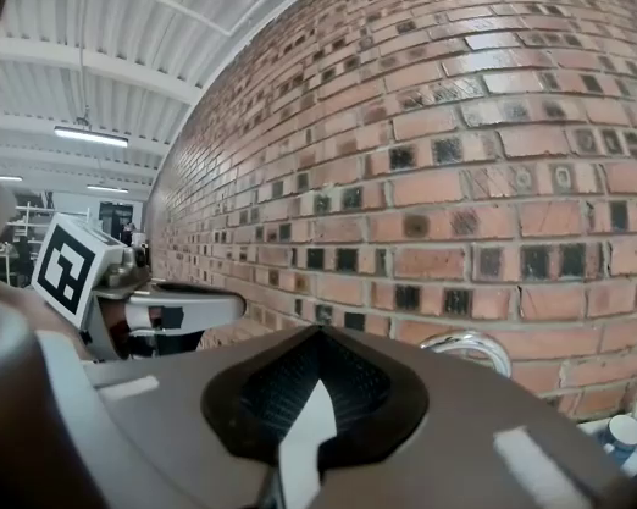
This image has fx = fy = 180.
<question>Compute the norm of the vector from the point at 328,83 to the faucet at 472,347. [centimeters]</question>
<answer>60.3 centimetres</answer>
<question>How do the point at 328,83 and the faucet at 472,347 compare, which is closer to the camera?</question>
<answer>the faucet at 472,347</answer>
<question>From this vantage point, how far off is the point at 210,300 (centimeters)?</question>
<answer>14.6 centimetres</answer>
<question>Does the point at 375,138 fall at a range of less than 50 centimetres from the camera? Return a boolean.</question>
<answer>true</answer>
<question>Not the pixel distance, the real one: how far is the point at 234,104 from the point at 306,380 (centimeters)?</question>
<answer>108.8 centimetres</answer>
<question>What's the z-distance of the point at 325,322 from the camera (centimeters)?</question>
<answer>39.5 centimetres</answer>
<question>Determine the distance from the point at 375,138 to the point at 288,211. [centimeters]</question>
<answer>26.5 centimetres</answer>
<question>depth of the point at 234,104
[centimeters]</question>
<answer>69.6 centimetres</answer>
